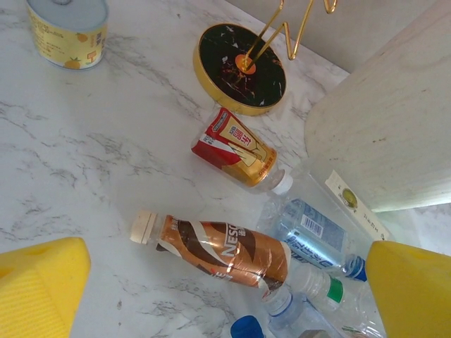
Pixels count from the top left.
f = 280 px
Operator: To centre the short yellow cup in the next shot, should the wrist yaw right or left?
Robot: Left.
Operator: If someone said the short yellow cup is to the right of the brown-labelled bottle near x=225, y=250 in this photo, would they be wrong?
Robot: Yes.
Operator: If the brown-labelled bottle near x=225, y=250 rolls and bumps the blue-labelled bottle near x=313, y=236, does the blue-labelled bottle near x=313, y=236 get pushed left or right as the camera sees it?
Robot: Right.
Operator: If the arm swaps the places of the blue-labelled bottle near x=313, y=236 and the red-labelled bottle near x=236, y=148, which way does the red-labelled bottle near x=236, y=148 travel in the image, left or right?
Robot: Right.
